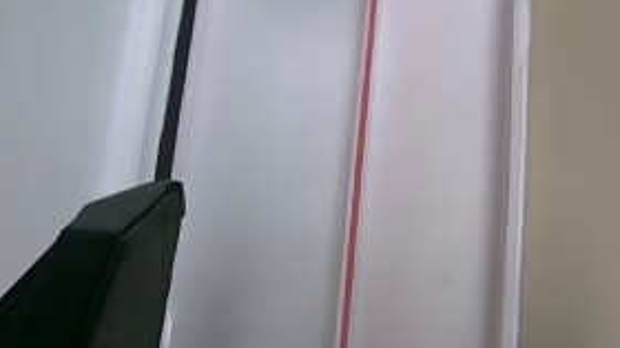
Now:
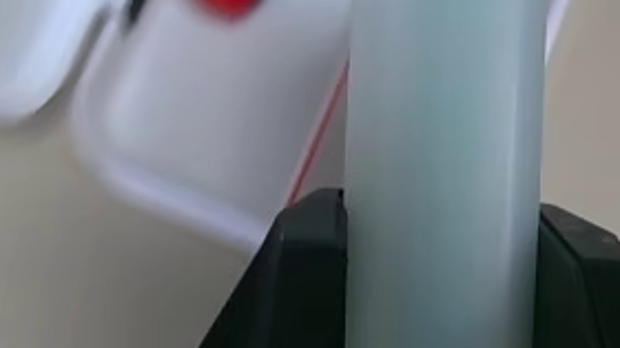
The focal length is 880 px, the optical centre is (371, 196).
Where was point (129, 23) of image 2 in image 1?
hidden
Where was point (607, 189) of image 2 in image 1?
out of view
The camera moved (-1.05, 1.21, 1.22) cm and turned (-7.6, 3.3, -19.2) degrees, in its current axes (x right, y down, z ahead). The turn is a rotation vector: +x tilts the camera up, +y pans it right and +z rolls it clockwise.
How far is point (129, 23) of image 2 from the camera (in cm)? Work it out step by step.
Match in image 1: hidden, so can't triangulate
Depth: about 18.6 cm
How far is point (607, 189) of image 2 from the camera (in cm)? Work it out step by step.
Match in image 1: out of view, so can't triangulate
Depth: about 18.7 cm
